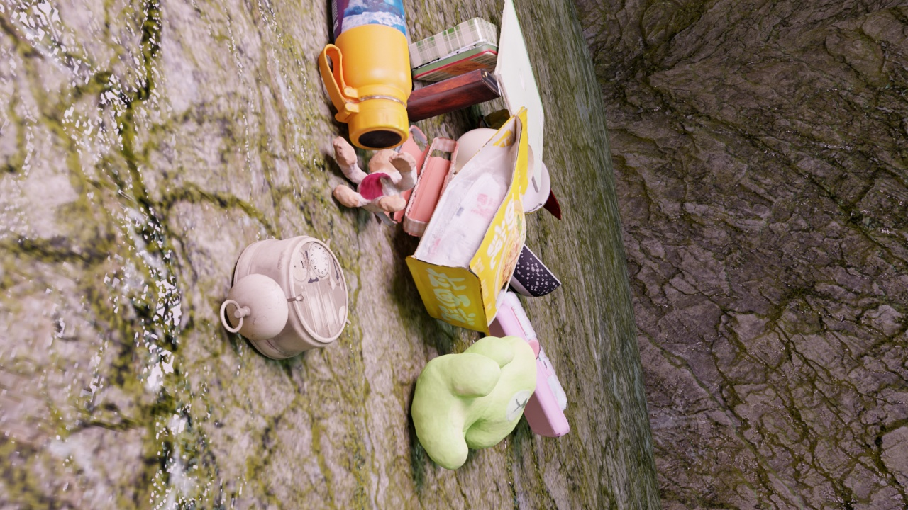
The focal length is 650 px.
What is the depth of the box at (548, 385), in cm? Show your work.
Edge pixels: (501, 295), (560, 436)
True size ≈ 22.1 cm
Apparent size = √((560 − 501)² + (436 − 295)²) = 153 px
Distance = focal length × true size / apparent size = 650 × 22.1 / 153 = 93.9 cm
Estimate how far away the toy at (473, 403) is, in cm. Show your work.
Edge pixels: (458, 353), (458, 468)
True size ≈ 12.8 cm
Apparent size = 468 − 353 = 115 px
Distance = focal length × true size / apparent size = 650 × 12.8 / 115 = 72.3 cm
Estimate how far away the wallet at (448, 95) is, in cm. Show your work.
Edge pixels: (406, 108), (497, 81)
True size ≈ 11.5 cm
Apparent size = √((497 − 406)² + (108 − 81)²) = 95 px
Distance = focal length × true size / apparent size = 650 × 11.5 / 95 = 78.7 cm
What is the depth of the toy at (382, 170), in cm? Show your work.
Edge pixels: (337, 163), (416, 163)
True size ≈ 7.9 cm
Apparent size = 416 − 337 = 79 px
Distance = focal length × true size / apparent size = 650 × 7.9 / 79 = 65.0 cm
